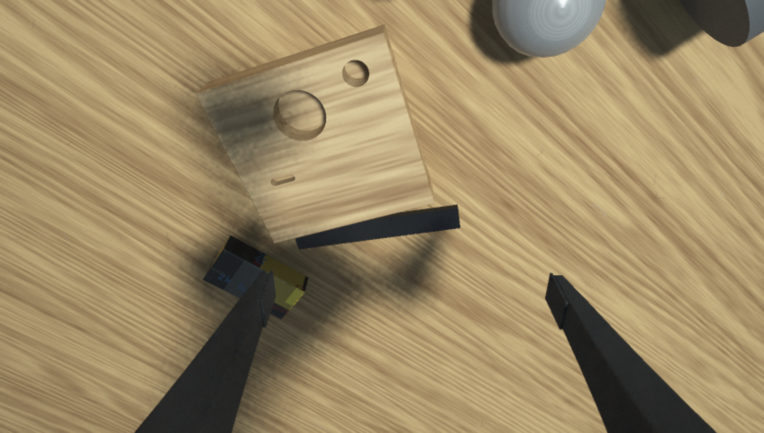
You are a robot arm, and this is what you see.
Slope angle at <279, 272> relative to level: 89°
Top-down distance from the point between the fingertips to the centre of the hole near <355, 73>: 52 millimeters
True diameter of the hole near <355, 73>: 12 millimeters
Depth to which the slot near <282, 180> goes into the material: 5 millimeters
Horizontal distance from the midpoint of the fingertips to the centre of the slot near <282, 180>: 63 millimeters
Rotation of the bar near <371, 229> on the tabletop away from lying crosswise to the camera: 10°
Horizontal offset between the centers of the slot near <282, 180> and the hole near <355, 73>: 66 millimeters
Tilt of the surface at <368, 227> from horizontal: 0°
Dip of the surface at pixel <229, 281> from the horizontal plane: 0°
